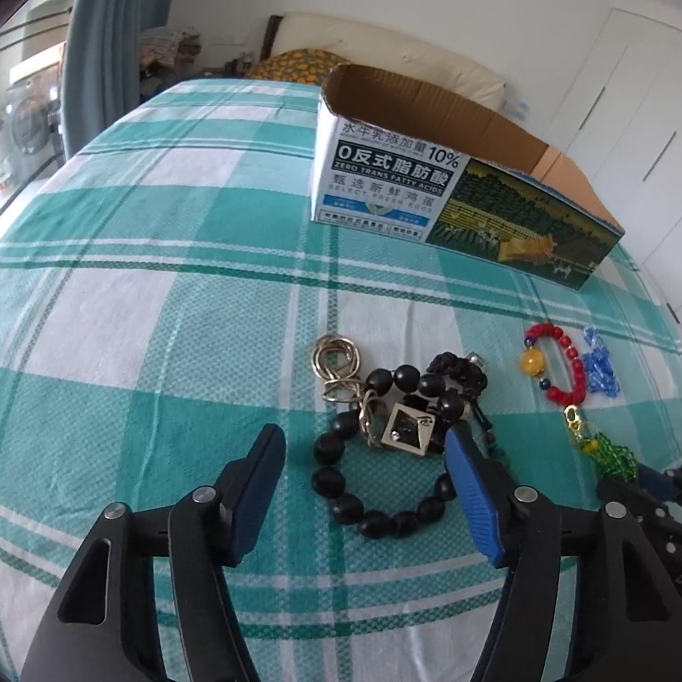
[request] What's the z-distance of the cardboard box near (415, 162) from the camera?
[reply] about 17.7 cm
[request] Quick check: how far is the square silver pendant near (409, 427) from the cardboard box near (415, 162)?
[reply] about 15.6 cm
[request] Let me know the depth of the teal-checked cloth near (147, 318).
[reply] about 13.8 cm
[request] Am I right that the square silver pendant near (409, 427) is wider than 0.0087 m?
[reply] yep
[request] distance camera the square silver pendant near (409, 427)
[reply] about 13.6 cm
